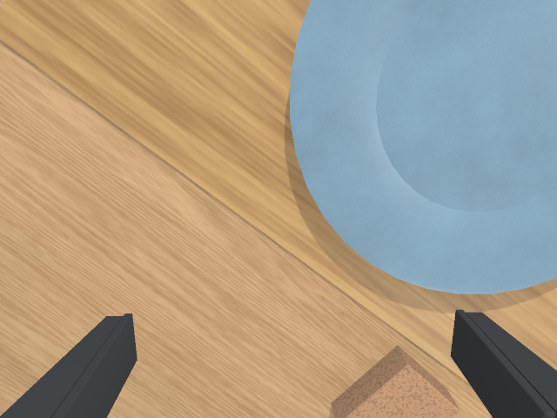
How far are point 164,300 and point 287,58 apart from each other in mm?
166

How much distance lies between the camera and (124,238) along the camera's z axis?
25.3 centimetres

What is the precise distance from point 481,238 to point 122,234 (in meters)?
0.22

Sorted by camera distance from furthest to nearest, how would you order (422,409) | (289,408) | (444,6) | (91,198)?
(289,408), (422,409), (91,198), (444,6)

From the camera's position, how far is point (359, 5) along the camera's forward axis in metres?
0.21

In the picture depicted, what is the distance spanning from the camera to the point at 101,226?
25.0 centimetres

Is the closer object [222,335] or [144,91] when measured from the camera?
[144,91]

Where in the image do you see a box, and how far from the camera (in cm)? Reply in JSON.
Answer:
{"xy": [396, 392], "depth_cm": 26.2}

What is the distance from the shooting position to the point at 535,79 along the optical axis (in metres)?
0.23

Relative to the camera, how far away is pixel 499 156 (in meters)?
0.24

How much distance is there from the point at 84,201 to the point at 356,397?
0.21 meters

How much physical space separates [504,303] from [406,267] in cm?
8.0

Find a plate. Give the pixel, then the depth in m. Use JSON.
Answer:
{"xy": [433, 136], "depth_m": 0.235}

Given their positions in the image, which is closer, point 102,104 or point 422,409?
point 102,104

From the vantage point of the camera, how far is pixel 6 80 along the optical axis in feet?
0.74

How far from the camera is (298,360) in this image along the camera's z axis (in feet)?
0.92

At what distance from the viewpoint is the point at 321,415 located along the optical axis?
292 millimetres

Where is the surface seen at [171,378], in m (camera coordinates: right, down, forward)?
(-0.072, 0.115, 0.280)

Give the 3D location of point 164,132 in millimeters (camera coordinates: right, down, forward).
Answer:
(-65, -43, 235)
